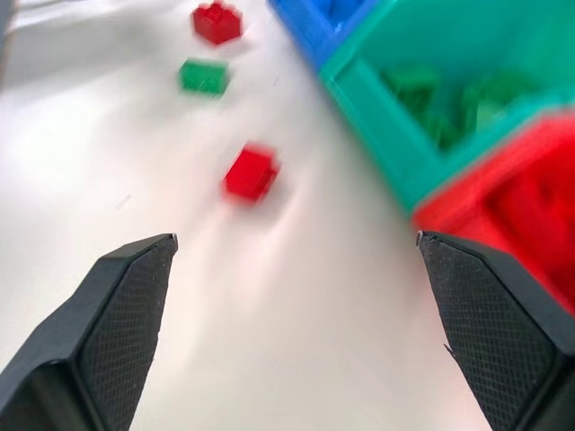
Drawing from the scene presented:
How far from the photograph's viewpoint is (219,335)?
0.544ft

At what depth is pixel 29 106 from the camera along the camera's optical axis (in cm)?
24.9

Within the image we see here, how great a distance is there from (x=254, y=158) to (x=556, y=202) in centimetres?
14.7

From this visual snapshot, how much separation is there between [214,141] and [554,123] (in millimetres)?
188

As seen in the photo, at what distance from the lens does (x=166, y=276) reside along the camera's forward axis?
0.310 ft

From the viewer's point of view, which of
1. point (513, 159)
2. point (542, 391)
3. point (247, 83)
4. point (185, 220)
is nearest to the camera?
point (542, 391)

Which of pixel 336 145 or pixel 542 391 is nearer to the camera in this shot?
pixel 542 391

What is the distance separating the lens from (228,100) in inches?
10.72

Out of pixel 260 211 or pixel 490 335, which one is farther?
pixel 260 211

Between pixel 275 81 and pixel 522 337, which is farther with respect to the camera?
pixel 275 81

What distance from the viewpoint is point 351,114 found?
0.698ft

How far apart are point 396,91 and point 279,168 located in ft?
0.290

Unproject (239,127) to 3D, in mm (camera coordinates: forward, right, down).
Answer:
(255, -31, -62)

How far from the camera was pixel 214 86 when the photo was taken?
0.259 m

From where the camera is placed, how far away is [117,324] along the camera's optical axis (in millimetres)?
66

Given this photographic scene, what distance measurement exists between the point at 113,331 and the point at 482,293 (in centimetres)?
7.3

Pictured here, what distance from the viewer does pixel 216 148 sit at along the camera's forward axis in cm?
24.1

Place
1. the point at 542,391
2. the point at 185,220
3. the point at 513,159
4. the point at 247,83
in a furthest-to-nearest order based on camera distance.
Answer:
1. the point at 247,83
2. the point at 185,220
3. the point at 513,159
4. the point at 542,391

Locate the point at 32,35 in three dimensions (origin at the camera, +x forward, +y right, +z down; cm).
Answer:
(30.6, -21.7, -15.6)

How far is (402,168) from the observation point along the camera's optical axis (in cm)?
18.1

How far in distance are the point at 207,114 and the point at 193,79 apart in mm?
26

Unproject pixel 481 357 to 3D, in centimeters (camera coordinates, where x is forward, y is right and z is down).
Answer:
(7.3, 4.1, 3.0)
